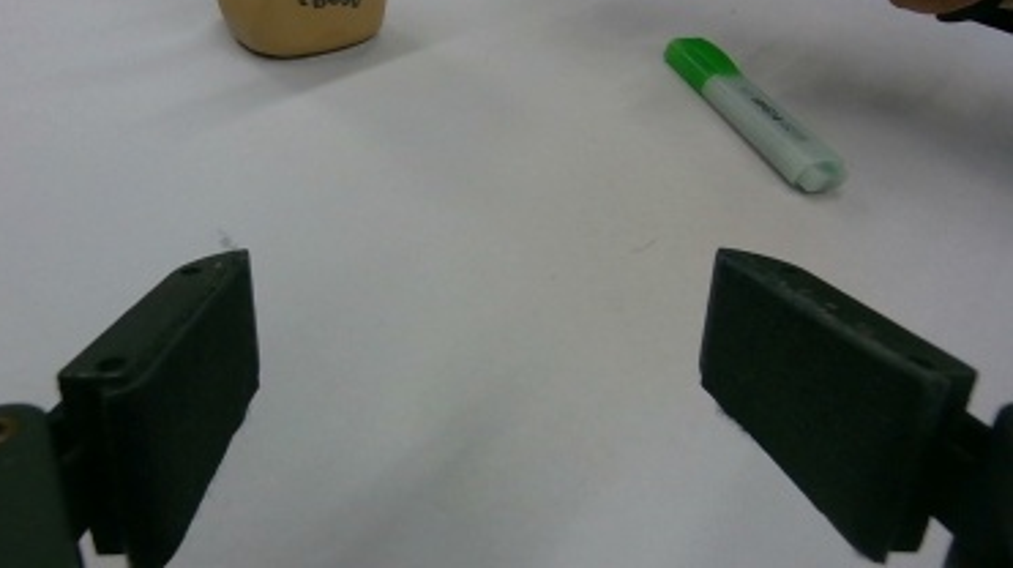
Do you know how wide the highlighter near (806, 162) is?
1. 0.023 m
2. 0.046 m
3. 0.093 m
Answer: 1. 0.023 m
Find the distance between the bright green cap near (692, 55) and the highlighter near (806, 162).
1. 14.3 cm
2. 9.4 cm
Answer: 2. 9.4 cm
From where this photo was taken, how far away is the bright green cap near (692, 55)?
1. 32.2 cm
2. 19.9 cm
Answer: 1. 32.2 cm
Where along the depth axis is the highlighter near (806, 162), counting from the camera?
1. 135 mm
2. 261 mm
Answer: 2. 261 mm
